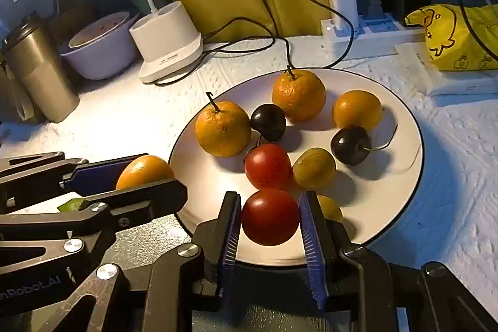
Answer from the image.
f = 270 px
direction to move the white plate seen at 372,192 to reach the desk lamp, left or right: left
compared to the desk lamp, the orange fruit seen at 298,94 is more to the right in this shot.
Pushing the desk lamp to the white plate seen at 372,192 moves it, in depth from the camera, closer
